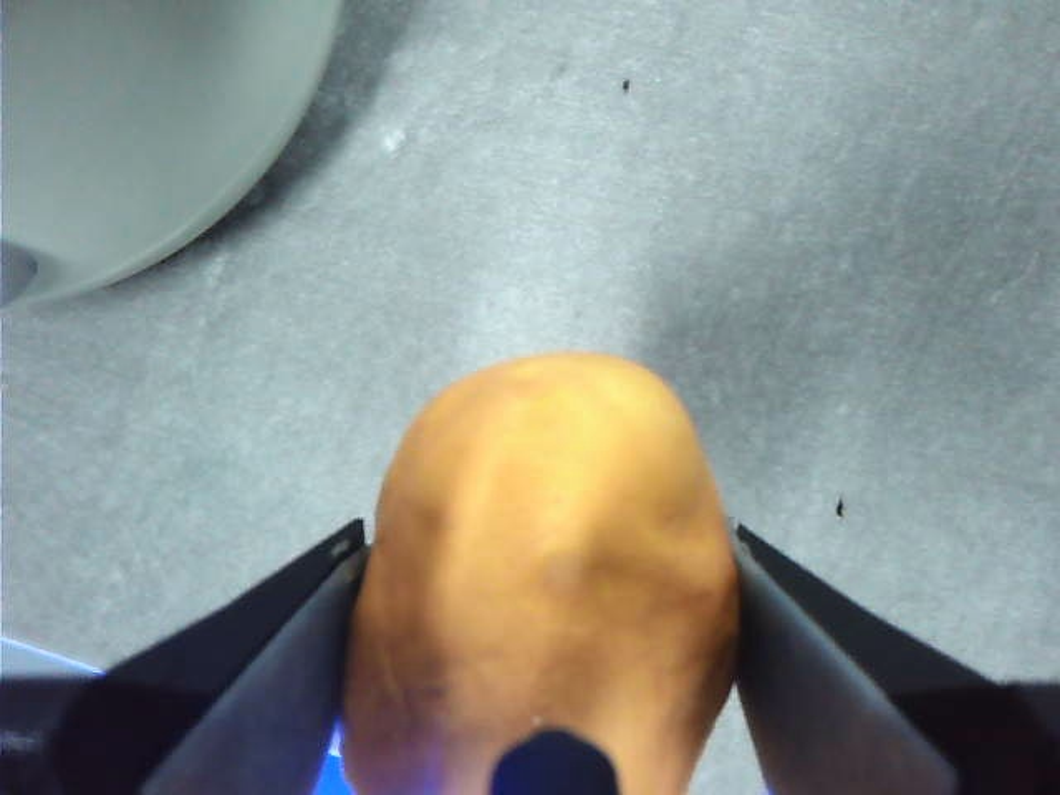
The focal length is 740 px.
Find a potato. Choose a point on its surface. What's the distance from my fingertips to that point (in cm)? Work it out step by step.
Where the fingertips would meet: at (542, 539), depth: about 13.4 cm
Potato: at (547, 580), depth: about 9.0 cm
Ahead = object depth - fingertip depth = 9.0 - 13.4 = -4.4 cm
Right of the fingertips: about 0.1 cm
Down from the fingertips: about -0.3 cm
Distance = sqrt(ahead^2 + right^2 + down^2) = sqrt((-4.4)^2 + 0.1^2 + (-0.3)^2) = 4.4 cm
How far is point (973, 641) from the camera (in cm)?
24.8
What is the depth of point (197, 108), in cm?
21.1
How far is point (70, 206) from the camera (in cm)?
20.6
